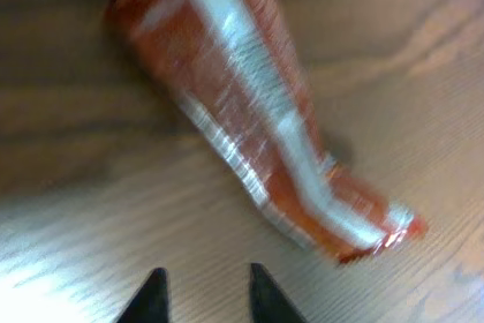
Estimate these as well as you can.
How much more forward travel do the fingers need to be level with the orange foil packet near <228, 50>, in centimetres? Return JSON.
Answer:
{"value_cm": 6.8}
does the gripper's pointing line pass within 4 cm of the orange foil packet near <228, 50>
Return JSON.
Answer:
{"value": false}
